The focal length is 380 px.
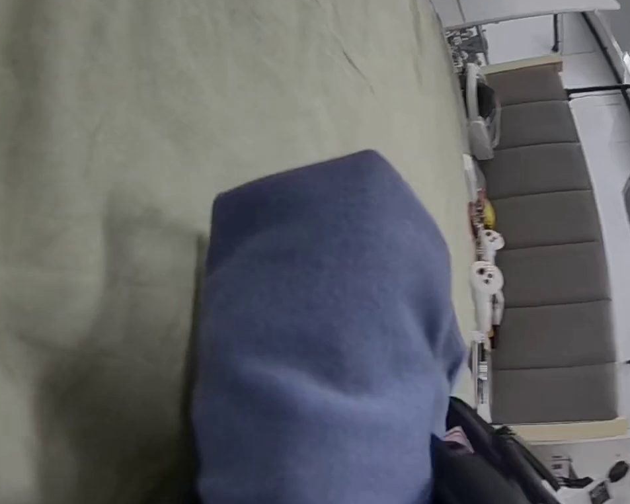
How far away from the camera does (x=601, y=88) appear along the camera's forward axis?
1267 millimetres

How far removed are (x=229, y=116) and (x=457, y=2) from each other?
3.292 m

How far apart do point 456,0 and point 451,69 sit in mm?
2364

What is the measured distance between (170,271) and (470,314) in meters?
0.586

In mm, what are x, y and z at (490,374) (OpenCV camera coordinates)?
(427, 299, 820)

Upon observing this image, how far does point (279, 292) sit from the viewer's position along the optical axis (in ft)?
0.235

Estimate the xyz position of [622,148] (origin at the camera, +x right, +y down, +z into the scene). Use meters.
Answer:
(5.982, -2.133, 5.559)

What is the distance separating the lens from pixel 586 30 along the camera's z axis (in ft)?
19.751

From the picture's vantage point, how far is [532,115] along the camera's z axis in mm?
982

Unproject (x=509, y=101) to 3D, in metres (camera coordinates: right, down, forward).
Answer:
(0.610, -0.488, 1.031)

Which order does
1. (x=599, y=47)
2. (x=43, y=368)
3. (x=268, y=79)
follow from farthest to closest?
(x=599, y=47) > (x=268, y=79) > (x=43, y=368)

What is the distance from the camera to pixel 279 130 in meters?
0.134

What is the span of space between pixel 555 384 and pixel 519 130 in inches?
29.09

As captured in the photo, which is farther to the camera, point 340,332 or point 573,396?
point 573,396

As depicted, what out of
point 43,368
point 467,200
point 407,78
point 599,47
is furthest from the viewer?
point 599,47

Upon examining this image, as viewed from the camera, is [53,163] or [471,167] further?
[471,167]

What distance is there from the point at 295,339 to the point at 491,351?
3.125ft

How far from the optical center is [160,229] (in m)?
0.085

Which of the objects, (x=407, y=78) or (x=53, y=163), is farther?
(x=407, y=78)

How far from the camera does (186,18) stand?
0.093 metres

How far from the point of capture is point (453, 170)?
0.592 m

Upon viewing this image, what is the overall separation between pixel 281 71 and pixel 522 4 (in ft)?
10.127

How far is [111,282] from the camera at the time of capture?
7.2 cm
